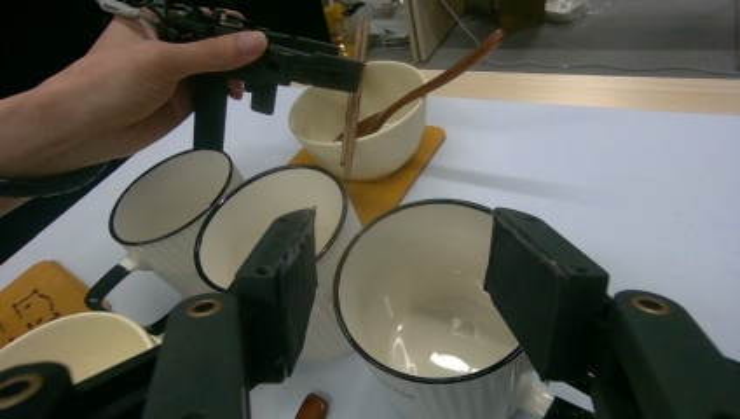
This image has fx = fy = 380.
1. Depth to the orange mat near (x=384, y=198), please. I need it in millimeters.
Depth: 324 mm.
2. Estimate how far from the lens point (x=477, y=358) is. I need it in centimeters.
Around 22.0 cm.
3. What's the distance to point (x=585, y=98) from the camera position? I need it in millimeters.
Estimated at 386 mm.
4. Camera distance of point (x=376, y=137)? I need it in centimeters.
Maybe 28.0 cm.
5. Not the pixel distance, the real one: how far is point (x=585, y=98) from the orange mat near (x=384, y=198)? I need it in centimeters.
About 24.1 cm.
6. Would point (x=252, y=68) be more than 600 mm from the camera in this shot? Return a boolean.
false
